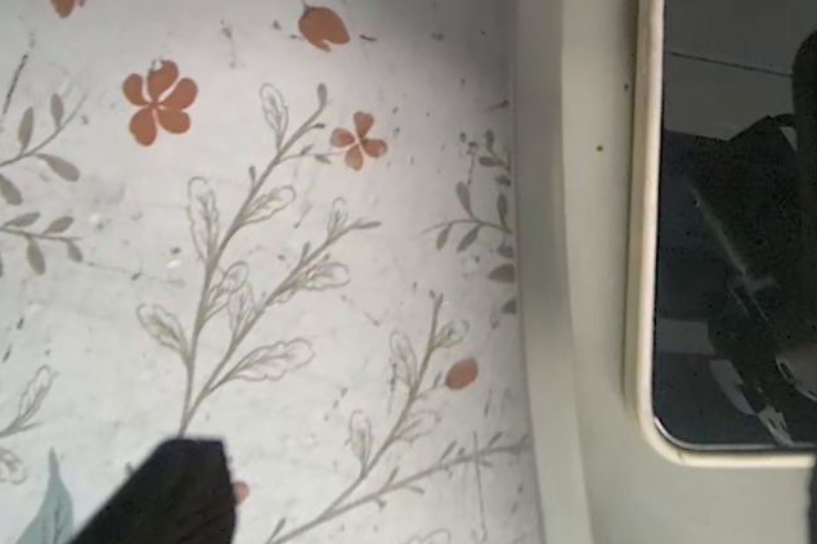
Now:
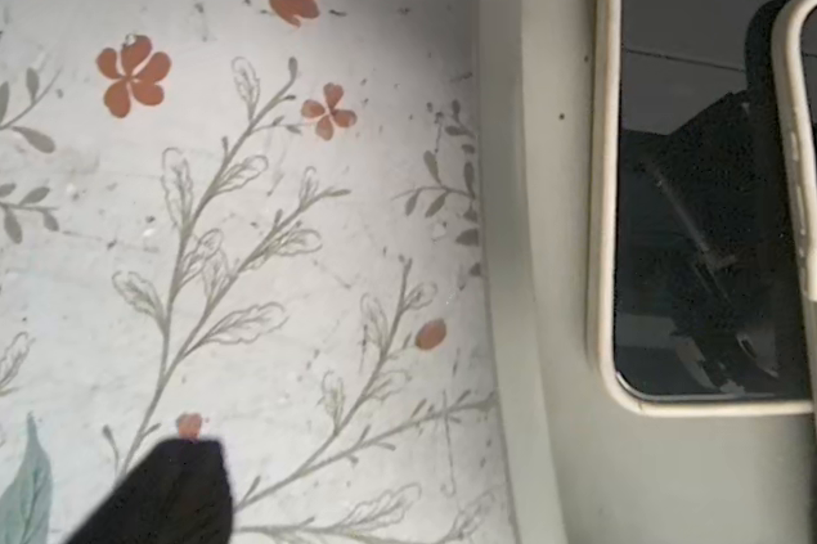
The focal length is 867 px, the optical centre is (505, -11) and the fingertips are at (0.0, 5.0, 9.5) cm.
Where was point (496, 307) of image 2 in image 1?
[530, 346]
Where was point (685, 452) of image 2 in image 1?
[725, 503]
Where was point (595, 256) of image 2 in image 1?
[633, 295]
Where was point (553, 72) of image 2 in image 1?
[592, 102]
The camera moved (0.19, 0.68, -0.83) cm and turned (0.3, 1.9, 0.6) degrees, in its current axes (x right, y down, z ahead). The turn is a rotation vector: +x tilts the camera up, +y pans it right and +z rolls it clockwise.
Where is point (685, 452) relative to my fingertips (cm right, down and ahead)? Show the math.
Same point in image 1: (725, 503)
Lens distortion: small
Without the rotation = (725, 503) rotated by (-0.3, -1.9, -0.6) degrees = (701, 503)
Disparity in y = 503 − 452 = 51 px
Pixels from centre = 503 − (-11) = 514 px
Depth = (focal length × move down − pixels from centre × move ahead) ÷ disparity = (867 × 0.68 − 514 × (-0.83)) ÷ 51 = (589.56 − (-426.62)) ÷ 51 = 1016.18 ÷ 51 = 19.9 cm
Right of the camera ≈ 4.1 cm
Down from the camera ≈ 9.9 cm
From the fingertips = (right, down, depth) − fingertips = (4.1, 9.9, 19.9) − (0.0, 5.0, 9.5) = (4.1, 4.9, 10.4) cm
If I closed now, would that point be between the fingertips? no
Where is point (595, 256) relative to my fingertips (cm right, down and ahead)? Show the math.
Same point in image 1: (633, 295)
Lens distortion: small
Without the rotation = (633, 295) rotated by (-0.3, -1.9, -0.6) degrees = (607, 298)
Disparity in y = 298 − 256 = 42 px
Pixels from centre = 298 − (-11) = 309 px
Depth = (focal length × move down − pixels from centre × move ahead) ÷ disparity = (867 × 0.68 − 309 × (-0.83)) ÷ 42 = (589.56 − (-256.47)) ÷ 42 = 846.03 ÷ 42 = 20.1 cm
Right of the camera ≈ 2.1 cm
Down from the camera ≈ 5.8 cm
From the fingertips = (right, down, depth) − fingertips = (2.1, 5.8, 20.1) − (0.0, 5.0, 9.5) = (2.1, 0.8, 10.6) cm
If I closed now, would that point be between the fingertips? no
